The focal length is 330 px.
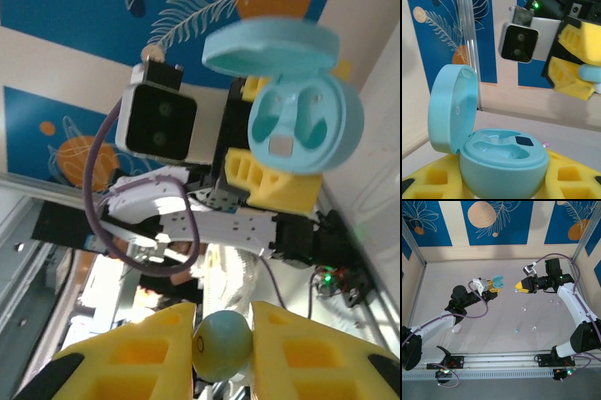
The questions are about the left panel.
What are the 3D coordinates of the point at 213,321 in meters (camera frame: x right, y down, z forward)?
(0.004, 0.030, 0.082)

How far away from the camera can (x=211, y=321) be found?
8.2 cm

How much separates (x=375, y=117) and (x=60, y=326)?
191.71 inches

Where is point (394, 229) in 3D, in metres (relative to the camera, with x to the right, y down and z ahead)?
(0.295, 0.045, 0.476)

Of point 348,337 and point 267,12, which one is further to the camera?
point 267,12

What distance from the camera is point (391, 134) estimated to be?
0.533 meters

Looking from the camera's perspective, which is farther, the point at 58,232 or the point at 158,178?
the point at 58,232

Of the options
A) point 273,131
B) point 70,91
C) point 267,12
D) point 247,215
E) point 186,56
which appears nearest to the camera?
point 273,131

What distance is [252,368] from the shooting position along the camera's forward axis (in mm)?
81

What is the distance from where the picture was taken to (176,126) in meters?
0.200

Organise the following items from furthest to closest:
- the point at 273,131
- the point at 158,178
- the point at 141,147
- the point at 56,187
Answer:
the point at 56,187, the point at 158,178, the point at 141,147, the point at 273,131

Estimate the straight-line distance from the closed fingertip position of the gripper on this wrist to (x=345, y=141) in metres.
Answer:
0.073

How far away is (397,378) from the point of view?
5.4 centimetres

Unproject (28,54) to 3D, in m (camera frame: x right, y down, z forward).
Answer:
(-0.364, -0.310, 0.710)

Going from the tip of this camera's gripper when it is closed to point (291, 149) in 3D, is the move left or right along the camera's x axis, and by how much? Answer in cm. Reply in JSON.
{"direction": "right", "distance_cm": 2.9}

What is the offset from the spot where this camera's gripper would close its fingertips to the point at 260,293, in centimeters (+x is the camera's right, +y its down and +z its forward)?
(16.9, 23.8, 84.7)

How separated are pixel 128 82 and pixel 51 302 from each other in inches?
198.65

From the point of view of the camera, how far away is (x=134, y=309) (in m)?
1.062

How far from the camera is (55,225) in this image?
109.2 centimetres

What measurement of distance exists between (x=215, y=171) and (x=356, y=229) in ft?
1.488

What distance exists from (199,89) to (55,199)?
31.99 inches

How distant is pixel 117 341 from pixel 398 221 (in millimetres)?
511

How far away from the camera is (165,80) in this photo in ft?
0.664

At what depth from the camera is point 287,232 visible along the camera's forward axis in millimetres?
531

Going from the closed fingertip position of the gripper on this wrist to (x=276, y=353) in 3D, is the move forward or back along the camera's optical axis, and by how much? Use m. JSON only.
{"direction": "back", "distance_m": 0.031}

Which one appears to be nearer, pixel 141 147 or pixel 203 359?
pixel 203 359

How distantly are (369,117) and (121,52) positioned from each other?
525mm
